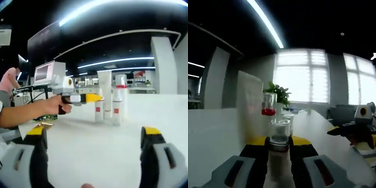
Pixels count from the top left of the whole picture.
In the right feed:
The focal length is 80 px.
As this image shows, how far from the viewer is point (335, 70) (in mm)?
2079

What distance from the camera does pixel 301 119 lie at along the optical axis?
0.661 meters

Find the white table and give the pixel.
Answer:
[195,145]

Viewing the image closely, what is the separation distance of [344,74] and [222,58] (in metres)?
3.974

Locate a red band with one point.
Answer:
(268,112)

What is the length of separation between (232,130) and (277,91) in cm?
70.7

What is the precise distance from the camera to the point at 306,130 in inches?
15.01

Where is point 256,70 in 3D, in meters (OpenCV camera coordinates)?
(-0.882, -0.849, 2.715)

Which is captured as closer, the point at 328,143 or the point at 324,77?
the point at 328,143

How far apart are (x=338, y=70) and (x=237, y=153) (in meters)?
2.792

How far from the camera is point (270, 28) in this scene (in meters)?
1.453

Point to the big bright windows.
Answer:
(301, 76)

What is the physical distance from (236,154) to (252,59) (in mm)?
3214

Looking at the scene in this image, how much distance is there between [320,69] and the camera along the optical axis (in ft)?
7.436

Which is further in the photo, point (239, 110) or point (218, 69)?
point (218, 69)

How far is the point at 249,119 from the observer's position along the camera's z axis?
108 millimetres

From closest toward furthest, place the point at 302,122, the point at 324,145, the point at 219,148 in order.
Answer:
the point at 219,148
the point at 324,145
the point at 302,122

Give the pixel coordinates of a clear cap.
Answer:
[279, 135]

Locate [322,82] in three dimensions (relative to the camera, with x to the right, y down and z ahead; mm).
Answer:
(1198, -337, 2209)

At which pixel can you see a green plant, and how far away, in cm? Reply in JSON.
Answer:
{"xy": [279, 92], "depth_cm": 94.7}

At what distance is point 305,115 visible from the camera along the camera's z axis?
0.887 meters

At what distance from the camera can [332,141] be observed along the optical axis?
0.233 m
